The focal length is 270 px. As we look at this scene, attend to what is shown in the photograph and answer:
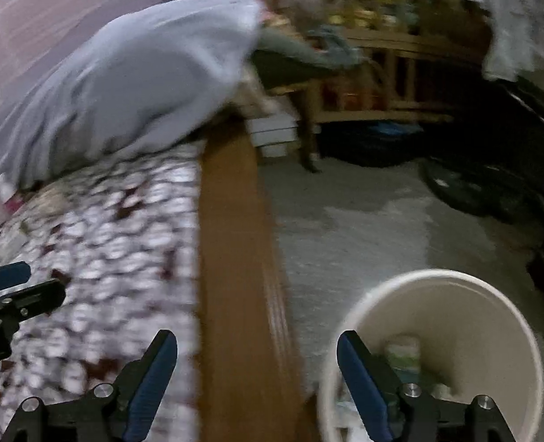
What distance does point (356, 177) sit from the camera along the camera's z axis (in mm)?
990

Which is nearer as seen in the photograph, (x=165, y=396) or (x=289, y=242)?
(x=165, y=396)

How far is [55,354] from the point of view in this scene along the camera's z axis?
0.152m

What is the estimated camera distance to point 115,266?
0.742ft

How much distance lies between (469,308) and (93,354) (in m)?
0.400

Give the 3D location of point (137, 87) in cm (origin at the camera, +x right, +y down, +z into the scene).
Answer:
(-15.9, -17.2, 28.1)

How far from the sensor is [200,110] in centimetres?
30.9

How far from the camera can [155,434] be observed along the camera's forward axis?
10.7 centimetres

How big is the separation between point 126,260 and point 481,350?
1.458 ft

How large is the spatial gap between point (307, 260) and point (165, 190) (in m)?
0.543

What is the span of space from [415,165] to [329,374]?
3.436ft

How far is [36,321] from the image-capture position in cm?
18.5

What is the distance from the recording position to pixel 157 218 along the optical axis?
25.4 cm

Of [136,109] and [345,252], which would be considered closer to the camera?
[136,109]

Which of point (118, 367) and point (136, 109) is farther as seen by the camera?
point (136, 109)

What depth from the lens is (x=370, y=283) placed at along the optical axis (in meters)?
0.676

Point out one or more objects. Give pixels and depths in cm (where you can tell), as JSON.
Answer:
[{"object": "white bin", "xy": [508, 305]}, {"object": "brown wooden side rail", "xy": [236, 283], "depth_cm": 19.8}]

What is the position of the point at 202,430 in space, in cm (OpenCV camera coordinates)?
(-3.9, 12.0, 12.1)
